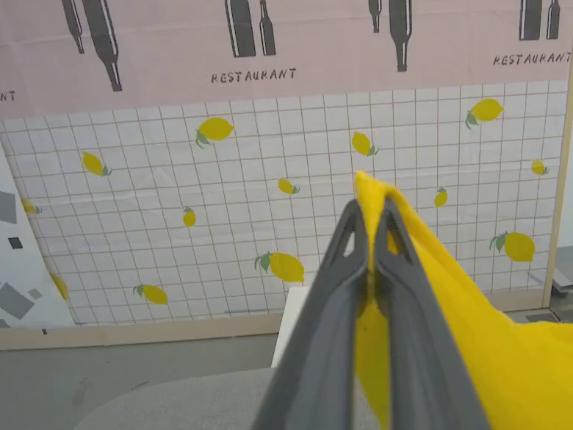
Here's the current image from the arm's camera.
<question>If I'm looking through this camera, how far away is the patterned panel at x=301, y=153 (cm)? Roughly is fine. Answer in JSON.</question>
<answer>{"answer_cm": 80}</answer>
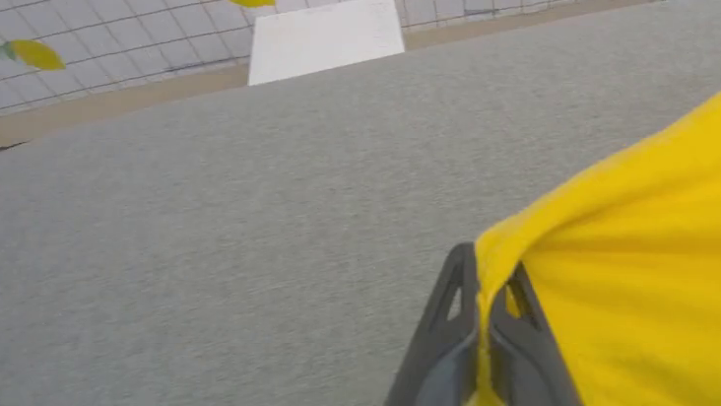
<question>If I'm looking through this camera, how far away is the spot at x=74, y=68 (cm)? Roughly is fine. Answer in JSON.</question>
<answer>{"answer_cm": 86}</answer>
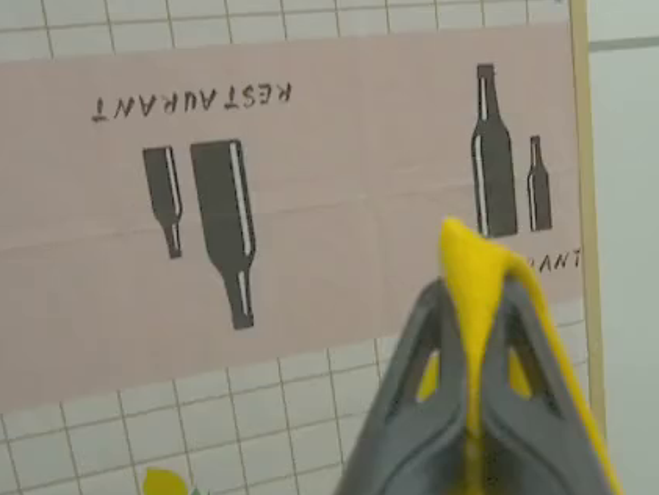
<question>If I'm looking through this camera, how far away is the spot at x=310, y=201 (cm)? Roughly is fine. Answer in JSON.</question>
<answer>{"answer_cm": 75}</answer>
